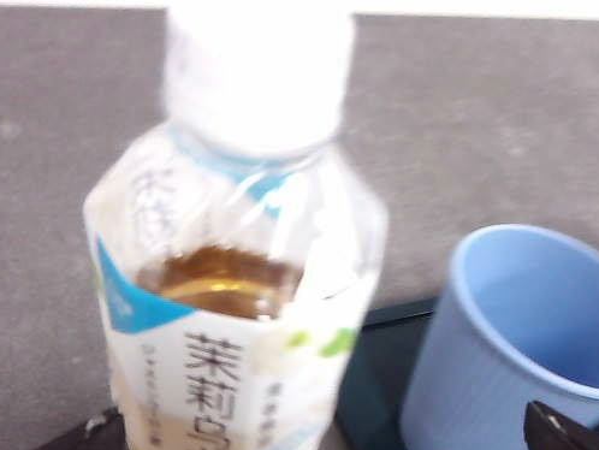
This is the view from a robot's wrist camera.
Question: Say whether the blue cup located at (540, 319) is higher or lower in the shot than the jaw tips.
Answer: Higher

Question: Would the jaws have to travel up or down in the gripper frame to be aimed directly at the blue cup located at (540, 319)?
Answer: down

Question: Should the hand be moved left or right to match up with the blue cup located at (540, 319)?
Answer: right

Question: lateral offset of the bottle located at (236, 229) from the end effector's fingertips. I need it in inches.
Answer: left 0.7

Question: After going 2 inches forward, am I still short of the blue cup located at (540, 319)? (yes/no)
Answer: Yes

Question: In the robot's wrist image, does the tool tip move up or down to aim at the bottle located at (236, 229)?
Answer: up

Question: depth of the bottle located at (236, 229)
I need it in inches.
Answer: 4.1

